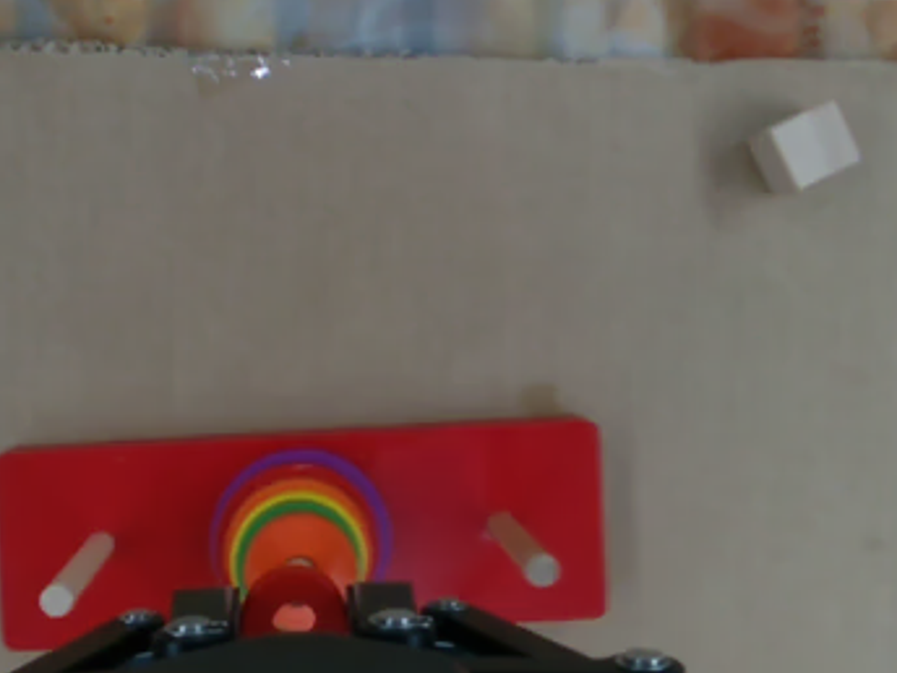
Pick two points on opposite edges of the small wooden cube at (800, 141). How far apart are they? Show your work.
Physical size ~ 2.0 cm
Opposite edges: (790, 118), (818, 180)
Size in pixels = sqrt((818 - 790)**2 + (180 - 118)**2) = 68 px
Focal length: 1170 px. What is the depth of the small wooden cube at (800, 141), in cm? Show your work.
Distance from the camera = focal length * physical size / size in pixels = 1170 * 2.0 / 68 = 34.4 cm
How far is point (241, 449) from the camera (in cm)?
35.2
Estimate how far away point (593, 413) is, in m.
0.36
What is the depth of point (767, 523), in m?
0.36
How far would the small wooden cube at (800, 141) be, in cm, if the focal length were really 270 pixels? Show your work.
Distance from the camera = focal length * physical size / size in pixels = 270 * 2.0 / 68 = 7.9 cm
